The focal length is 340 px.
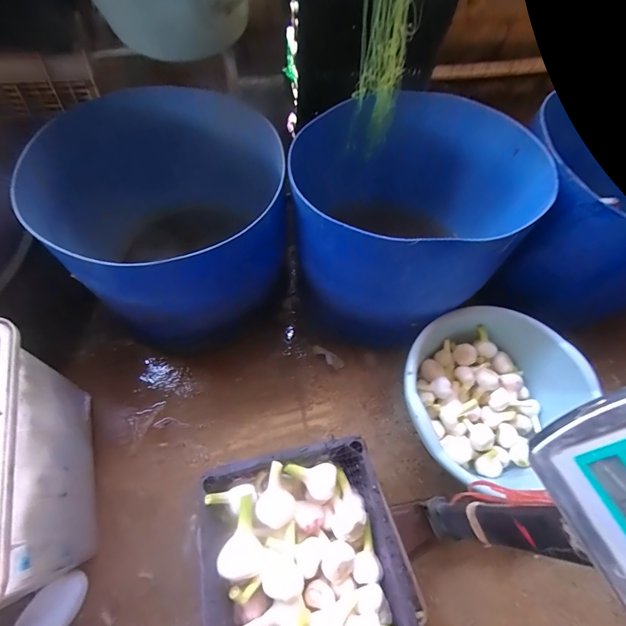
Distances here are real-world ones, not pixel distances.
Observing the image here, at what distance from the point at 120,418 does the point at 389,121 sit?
108.7 cm

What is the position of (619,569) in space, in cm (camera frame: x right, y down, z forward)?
(24.5, 20.5, 27.1)

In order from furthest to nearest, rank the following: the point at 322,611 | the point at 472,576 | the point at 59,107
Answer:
the point at 59,107 > the point at 472,576 > the point at 322,611

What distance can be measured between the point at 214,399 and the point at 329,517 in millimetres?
464

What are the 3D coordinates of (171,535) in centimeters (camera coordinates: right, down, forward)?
(-32.6, 51.4, 78.1)

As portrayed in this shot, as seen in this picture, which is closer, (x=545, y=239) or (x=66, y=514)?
(x=66, y=514)

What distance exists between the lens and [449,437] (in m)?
0.853

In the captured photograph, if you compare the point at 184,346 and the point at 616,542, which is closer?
the point at 616,542

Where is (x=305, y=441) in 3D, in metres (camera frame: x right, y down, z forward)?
(-0.019, 0.348, 0.914)

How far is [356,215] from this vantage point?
1157 mm

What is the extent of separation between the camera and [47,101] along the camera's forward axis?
34.32 inches

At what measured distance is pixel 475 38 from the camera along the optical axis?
1376 mm

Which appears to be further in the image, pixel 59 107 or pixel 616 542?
pixel 59 107

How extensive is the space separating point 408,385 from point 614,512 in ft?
1.612

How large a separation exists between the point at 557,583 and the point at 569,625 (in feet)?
0.241

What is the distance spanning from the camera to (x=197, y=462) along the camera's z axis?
2.850ft

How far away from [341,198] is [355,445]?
786 mm

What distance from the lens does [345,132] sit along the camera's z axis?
907 mm

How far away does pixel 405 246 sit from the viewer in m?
0.651

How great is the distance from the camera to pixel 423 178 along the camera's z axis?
3.532 feet

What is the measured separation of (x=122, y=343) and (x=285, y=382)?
489 mm

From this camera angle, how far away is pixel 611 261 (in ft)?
2.424

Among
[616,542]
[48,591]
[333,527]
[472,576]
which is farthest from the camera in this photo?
[472,576]
